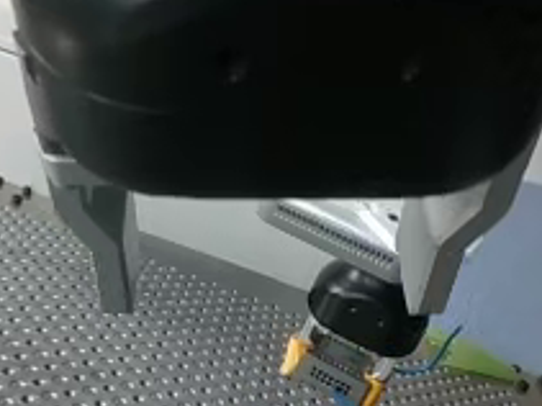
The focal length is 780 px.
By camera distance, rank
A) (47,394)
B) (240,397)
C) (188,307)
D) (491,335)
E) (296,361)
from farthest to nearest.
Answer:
(491,335) > (188,307) > (240,397) > (296,361) > (47,394)

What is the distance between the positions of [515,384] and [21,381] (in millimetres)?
470

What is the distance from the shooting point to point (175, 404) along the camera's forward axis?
49.7cm

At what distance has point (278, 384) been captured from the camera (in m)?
0.571

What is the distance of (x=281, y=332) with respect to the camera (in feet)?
2.144

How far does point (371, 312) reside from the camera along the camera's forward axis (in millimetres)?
461

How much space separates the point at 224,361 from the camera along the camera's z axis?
1.887 ft

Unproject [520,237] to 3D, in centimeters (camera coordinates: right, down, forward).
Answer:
(33.0, 4.7, 106.6)

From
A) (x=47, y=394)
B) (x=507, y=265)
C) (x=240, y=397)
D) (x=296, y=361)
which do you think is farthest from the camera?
(x=507, y=265)

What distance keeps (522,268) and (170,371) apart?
1.976 ft

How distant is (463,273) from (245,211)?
37.7cm

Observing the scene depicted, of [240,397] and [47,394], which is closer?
[47,394]

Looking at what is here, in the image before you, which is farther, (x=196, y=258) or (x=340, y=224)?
(x=196, y=258)

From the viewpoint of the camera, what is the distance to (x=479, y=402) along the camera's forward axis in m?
0.668

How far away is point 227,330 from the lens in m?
0.624

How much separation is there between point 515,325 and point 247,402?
18.09 inches

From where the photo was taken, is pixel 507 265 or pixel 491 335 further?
pixel 507 265

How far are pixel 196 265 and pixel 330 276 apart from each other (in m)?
0.265

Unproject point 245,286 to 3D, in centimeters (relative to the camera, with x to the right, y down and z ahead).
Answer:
(-2.4, 7.7, 72.0)

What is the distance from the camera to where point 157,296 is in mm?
636

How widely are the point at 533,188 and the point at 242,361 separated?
745 mm

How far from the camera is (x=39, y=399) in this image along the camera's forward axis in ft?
1.476

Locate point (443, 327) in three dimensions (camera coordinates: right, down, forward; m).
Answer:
(0.186, 0.135, 0.854)
